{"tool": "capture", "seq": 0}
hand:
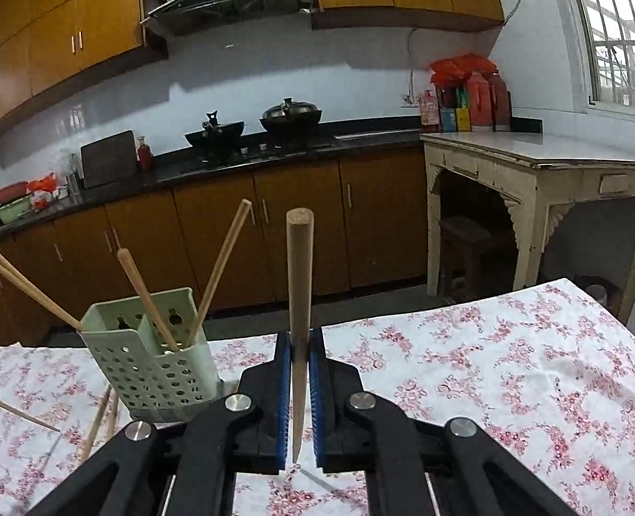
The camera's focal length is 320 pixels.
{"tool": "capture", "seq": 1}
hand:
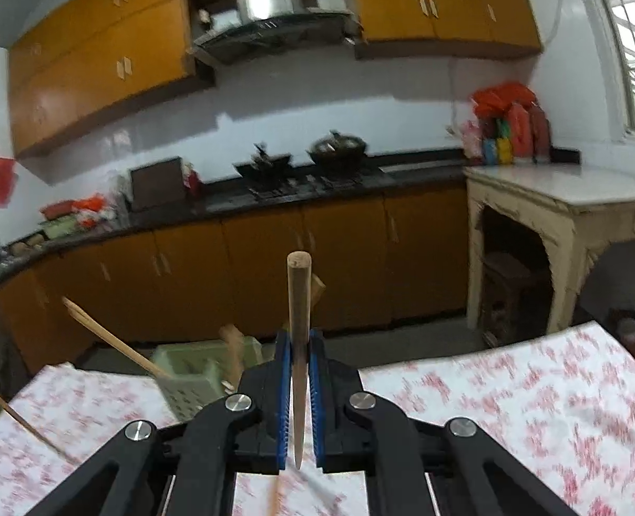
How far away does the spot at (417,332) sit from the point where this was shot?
I'd say 1.60m.

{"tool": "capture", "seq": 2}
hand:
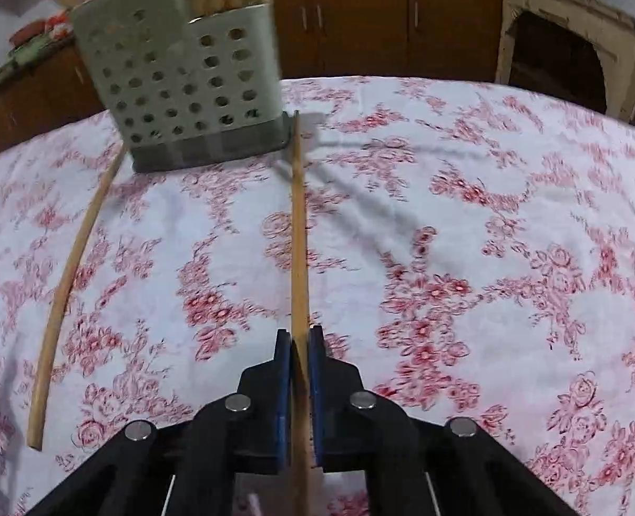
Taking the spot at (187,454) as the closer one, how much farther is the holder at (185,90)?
Roughly 0.12m.

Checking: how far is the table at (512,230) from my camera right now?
That's 0.16m.

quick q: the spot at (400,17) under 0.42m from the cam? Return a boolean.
False

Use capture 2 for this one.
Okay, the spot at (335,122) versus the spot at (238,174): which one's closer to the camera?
The spot at (238,174) is closest.

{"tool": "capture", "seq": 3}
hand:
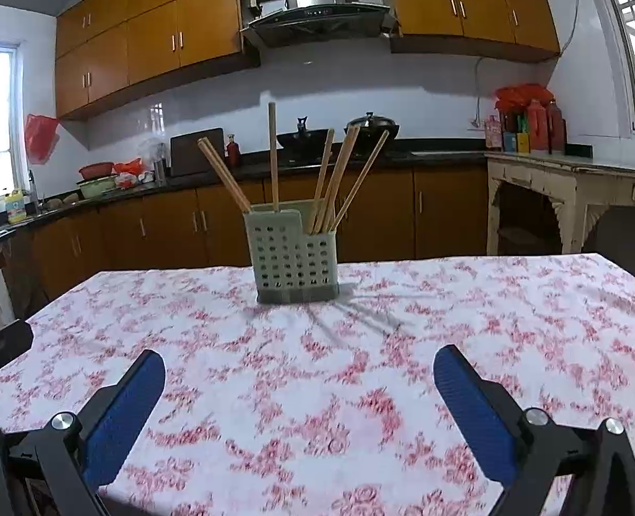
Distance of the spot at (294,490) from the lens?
The camera is 0.20m from the spot at (294,490).

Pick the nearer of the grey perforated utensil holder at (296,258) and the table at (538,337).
The table, by the look of it.

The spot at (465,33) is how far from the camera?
Somewhere near 1.39m.

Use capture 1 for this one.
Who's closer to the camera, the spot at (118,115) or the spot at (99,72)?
The spot at (99,72), by the look of it.

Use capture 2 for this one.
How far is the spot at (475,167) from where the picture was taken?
It's 0.20m away.

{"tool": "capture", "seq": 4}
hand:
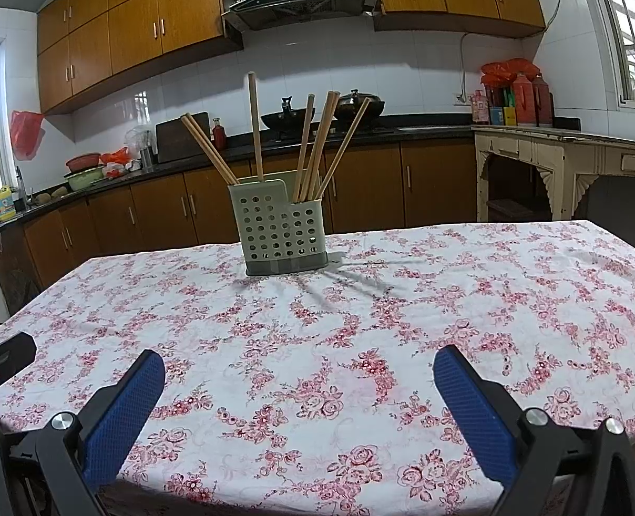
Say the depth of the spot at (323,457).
The camera is 0.20m from the spot at (323,457).

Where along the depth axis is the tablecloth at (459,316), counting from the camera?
I'd say 0.34m.

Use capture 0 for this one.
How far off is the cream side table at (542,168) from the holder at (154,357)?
Best guess: 0.85m.

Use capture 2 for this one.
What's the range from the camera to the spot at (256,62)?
Looks like 0.17m.

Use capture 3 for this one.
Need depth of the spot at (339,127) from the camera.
2.00m from the camera.

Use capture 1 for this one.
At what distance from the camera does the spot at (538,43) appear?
Roughly 1.26m from the viewpoint.

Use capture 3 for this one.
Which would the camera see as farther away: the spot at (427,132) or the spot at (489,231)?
The spot at (427,132).

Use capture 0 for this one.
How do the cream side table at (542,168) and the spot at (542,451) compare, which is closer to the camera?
The spot at (542,451) is the nearer one.

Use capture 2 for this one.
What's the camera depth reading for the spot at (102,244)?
0.18m, roughly.

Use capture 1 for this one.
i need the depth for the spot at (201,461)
I'd estimate 0.06m.

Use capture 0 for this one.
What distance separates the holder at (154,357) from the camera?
Around 0.28m.

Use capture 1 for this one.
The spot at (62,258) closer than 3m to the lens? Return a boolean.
True

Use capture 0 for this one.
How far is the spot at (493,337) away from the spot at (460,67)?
Roughly 1.81m.

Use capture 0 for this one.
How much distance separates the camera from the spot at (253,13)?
Estimated at 1.42m.

